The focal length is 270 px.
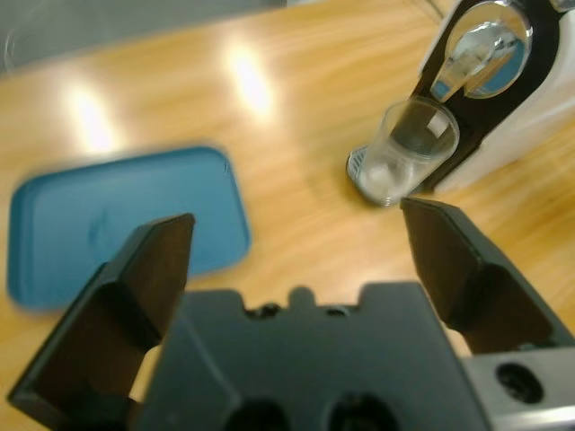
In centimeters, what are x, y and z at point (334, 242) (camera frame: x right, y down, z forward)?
(4.8, 1.2, 31.0)

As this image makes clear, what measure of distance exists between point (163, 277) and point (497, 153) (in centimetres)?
34.0

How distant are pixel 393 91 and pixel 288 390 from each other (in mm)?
467

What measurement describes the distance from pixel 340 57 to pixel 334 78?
50 mm

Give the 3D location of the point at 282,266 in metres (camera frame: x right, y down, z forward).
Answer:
(-0.012, 0.037, 0.295)

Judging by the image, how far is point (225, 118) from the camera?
362 millimetres

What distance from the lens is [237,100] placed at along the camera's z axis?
37.7 centimetres

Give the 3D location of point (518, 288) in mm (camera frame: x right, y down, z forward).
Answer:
(56, 14, 65)

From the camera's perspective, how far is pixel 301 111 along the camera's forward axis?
0.379 metres

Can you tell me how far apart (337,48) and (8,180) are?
0.490 meters

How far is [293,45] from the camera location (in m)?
0.431

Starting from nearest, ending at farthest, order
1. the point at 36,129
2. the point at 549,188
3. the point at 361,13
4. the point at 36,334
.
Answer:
the point at 36,334, the point at 36,129, the point at 549,188, the point at 361,13

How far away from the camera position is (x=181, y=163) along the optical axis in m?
0.326

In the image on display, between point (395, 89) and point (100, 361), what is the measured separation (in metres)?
0.477

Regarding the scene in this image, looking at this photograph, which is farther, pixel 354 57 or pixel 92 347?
pixel 354 57

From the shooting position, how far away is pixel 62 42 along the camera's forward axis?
4.614 ft

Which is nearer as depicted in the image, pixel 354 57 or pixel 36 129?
pixel 36 129

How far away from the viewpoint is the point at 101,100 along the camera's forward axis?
1.166ft

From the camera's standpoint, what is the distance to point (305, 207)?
0.323 meters

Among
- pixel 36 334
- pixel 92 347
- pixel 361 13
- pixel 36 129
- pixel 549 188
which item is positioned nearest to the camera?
pixel 92 347

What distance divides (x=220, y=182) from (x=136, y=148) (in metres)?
0.117

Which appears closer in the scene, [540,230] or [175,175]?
[175,175]

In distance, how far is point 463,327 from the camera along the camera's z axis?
8.4cm
